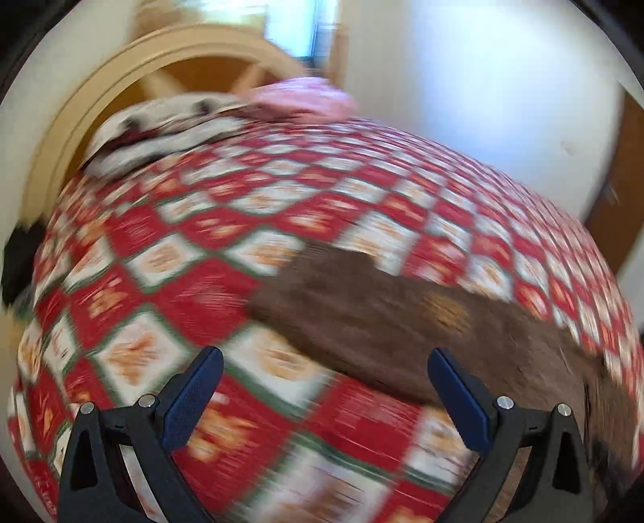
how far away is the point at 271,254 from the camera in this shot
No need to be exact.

0.29 m

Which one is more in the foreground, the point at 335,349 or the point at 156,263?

the point at 335,349

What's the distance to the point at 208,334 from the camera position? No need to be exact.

0.20 m

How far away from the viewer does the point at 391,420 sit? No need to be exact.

0.17 m

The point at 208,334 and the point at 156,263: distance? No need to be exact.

0.13 m

